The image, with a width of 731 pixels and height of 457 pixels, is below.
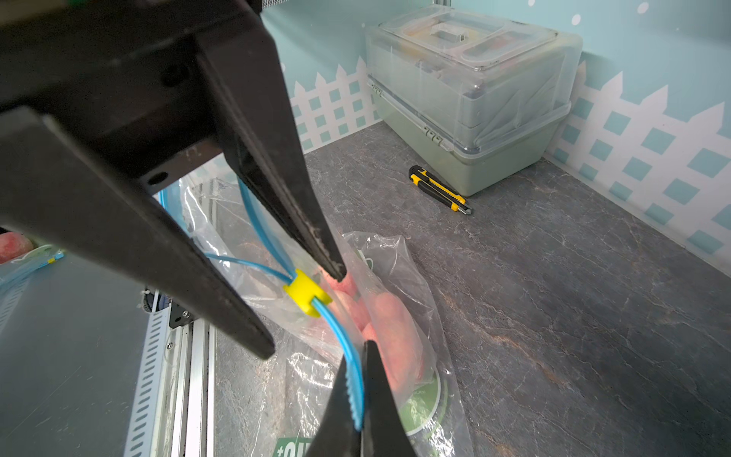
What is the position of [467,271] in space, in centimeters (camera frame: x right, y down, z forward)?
(18.1, 7.9, 43.1)

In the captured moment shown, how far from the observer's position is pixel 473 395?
1.074 ft

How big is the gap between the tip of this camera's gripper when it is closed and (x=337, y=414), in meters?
0.031

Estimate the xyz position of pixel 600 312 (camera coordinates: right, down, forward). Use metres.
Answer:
(0.354, 0.126, 0.376)

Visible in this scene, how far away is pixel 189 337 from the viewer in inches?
15.57

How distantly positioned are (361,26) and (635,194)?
0.646 metres

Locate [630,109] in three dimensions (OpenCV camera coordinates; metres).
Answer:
(0.429, -0.164, 0.404)

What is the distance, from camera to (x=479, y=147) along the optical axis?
1.367 feet

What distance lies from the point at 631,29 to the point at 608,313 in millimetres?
394

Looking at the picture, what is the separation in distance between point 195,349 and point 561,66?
68.7 centimetres

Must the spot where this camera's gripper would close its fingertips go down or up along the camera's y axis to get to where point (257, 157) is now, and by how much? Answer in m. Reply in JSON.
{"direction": "up", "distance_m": 0.069}

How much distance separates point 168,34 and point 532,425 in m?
0.442

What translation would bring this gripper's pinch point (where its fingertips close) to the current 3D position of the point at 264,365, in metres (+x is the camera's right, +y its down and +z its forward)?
(-0.137, 0.140, 0.269)

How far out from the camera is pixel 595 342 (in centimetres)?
35.3

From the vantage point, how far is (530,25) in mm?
502

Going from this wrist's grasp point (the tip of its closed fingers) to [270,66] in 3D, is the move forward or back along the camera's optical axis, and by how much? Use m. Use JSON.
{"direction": "back", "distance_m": 0.020}

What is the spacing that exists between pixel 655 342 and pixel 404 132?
0.532m

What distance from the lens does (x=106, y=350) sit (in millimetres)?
391

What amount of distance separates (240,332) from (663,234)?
2.124 ft

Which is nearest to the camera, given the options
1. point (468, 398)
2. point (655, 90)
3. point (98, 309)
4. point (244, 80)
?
point (244, 80)

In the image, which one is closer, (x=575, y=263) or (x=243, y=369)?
(x=243, y=369)

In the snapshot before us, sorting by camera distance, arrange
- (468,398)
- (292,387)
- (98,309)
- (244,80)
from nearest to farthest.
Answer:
1. (244,80)
2. (468,398)
3. (292,387)
4. (98,309)

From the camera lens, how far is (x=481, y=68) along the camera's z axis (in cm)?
40.4

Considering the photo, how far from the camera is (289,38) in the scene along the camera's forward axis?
598mm

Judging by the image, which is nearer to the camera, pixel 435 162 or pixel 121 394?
pixel 121 394

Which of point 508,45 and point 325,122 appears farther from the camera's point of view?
point 325,122

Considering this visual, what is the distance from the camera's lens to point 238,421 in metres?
0.327
